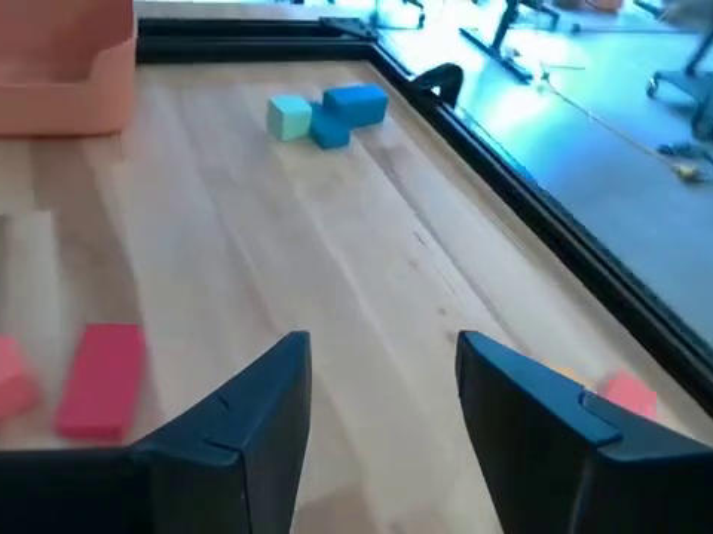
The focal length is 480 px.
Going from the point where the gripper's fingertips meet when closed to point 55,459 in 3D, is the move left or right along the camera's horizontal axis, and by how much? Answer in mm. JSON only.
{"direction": "left", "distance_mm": 30}

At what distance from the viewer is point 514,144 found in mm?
2358

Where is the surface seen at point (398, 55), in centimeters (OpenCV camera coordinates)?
(5.2, -26.1, 59.6)

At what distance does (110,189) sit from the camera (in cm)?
35.9

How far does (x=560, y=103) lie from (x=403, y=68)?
2602 mm

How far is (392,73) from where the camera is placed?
0.580m

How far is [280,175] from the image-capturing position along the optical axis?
1.352 ft

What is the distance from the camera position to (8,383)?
0.218 metres

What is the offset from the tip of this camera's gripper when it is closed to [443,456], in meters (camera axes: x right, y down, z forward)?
(0.039, 0.084, 0.154)

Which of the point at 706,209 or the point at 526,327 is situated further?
the point at 706,209

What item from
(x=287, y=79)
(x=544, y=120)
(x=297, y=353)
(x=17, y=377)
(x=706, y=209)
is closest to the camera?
(x=297, y=353)

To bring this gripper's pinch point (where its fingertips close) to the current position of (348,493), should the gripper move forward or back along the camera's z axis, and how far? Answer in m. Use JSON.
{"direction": "forward", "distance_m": 0.130}

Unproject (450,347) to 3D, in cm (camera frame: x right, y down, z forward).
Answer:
(6.2, 5.3, 31.7)

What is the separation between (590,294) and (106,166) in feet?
1.296

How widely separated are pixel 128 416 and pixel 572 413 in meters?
0.228

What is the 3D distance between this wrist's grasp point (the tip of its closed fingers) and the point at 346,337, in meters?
0.200

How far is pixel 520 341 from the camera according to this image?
33.2 centimetres

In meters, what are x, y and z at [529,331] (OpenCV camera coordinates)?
(0.121, 0.045, 0.341)

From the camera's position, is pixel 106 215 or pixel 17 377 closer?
pixel 17 377

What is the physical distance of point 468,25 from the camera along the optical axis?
3408 millimetres

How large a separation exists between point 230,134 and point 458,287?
0.249 metres

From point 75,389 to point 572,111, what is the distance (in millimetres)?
3021

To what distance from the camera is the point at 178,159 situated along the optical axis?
40.2cm

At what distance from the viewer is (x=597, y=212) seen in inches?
81.50

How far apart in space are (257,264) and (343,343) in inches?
3.34

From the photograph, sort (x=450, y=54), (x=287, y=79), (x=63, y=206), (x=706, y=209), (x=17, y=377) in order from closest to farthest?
1. (x=17, y=377)
2. (x=63, y=206)
3. (x=287, y=79)
4. (x=706, y=209)
5. (x=450, y=54)

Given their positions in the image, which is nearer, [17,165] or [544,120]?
[17,165]
